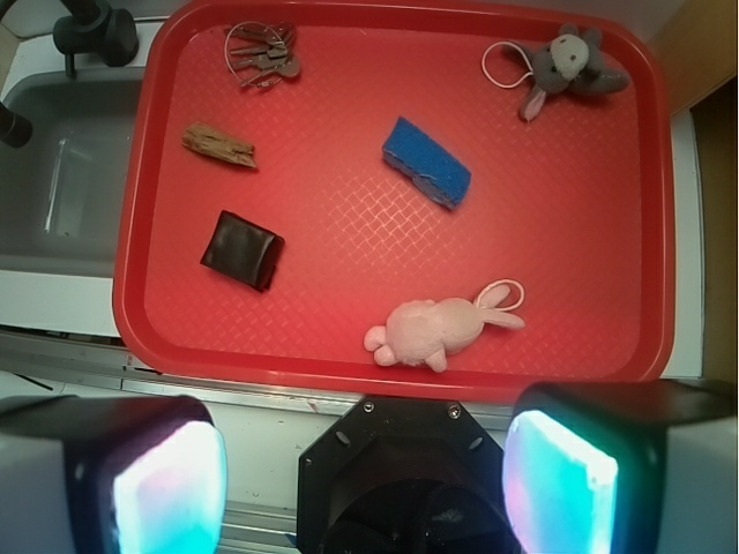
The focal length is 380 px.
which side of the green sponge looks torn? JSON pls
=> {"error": "no green sponge in view", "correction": "the sponge is blue"}
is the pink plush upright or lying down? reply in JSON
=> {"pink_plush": "lying down"}
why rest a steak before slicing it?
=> Resting lets the juices settle so less runs out when you cut it.
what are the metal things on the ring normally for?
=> opening locks
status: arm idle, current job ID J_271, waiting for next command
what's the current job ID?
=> The current job ID is J_271.
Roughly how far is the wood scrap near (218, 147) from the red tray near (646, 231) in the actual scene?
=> 331 mm
